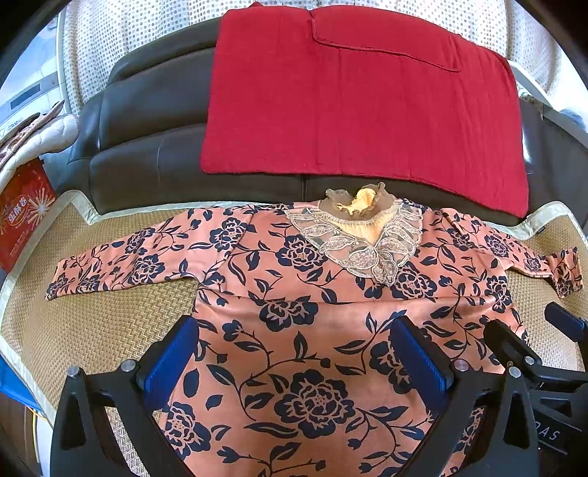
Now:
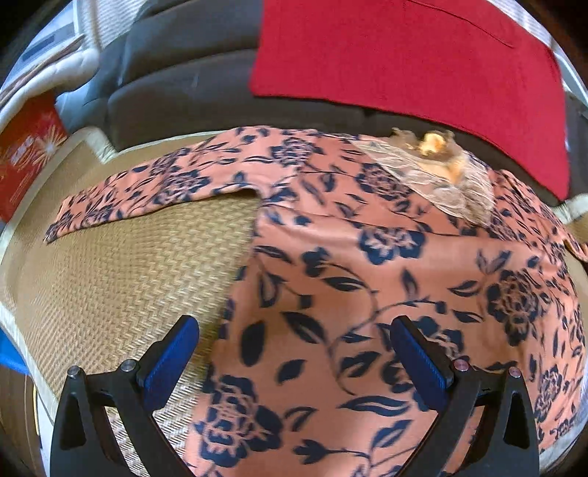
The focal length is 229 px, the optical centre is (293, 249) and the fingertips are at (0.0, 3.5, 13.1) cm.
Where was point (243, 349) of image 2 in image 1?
[185, 386]
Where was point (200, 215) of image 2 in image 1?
[158, 295]
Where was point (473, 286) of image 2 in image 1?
[358, 345]
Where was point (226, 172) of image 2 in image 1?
[176, 259]
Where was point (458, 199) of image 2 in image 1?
[371, 259]
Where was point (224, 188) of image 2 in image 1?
[172, 276]
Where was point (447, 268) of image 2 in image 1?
[335, 331]
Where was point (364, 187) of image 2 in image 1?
[283, 261]
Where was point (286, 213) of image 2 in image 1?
[212, 296]
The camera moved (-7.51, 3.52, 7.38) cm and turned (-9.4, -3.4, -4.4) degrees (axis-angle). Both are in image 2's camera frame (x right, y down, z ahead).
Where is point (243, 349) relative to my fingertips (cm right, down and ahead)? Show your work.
Same point in image 1: (185, 386)
Lens distortion: too large to triangulate
Depth by eye ≈ 13.8 cm
Right of the camera ≈ -3.3 cm
Down from the camera ≈ 6.6 cm
Offset = (right, down, depth) - fingertips = (-3.3, 6.6, 13.8) - (0.0, 3.5, 13.1) = (-3.3, 3.1, 0.7) cm
Would the fingertips close on that exact spot? no
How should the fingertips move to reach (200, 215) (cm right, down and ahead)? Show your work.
Same point in image 1: (158, 295)
Lens distortion: too large to triangulate
Depth by eye ≈ 20.9 cm
Right of the camera ≈ -9.1 cm
Down from the camera ≈ -3.3 cm
Offset = (right, down, depth) - fingertips = (-9.1, -3.3, 20.9) - (0.0, 3.5, 13.1) = (-9.1, -6.8, 7.8) cm
Would the fingertips close on that exact spot? no
